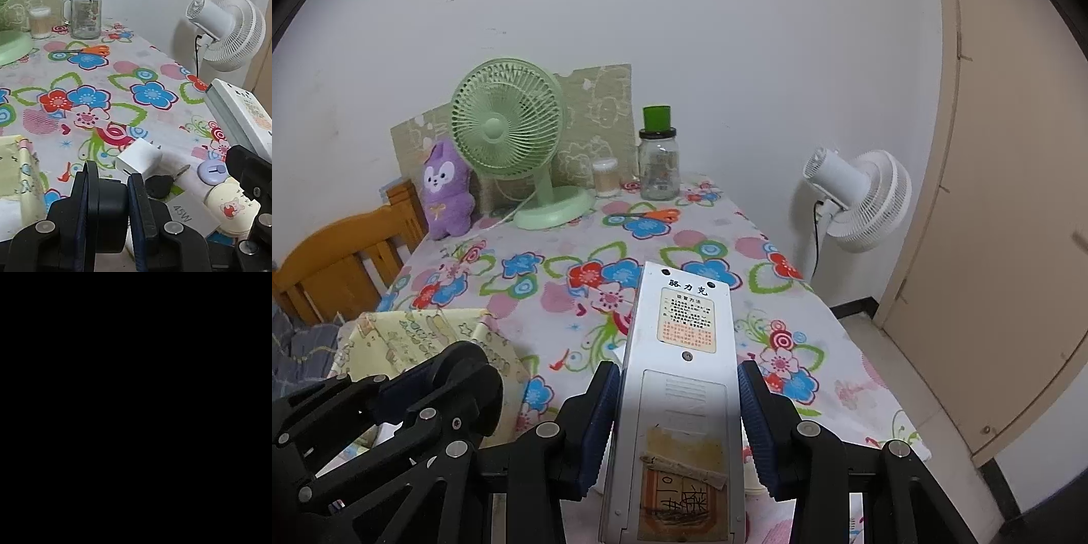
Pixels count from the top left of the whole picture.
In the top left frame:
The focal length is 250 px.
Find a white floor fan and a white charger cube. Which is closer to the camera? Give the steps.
White floor fan: at (229, 30), depth ≈ 72.4 cm
White charger cube: at (140, 158), depth ≈ 28.9 cm
Comparison: 28.9 < 72.4
Closer: white charger cube
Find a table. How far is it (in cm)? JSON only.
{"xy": [38, 74], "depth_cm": 47.0}
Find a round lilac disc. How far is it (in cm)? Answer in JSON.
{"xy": [213, 170], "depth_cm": 29.3}
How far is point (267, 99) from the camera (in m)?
1.169
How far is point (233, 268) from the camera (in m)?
0.059
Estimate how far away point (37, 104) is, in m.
0.393
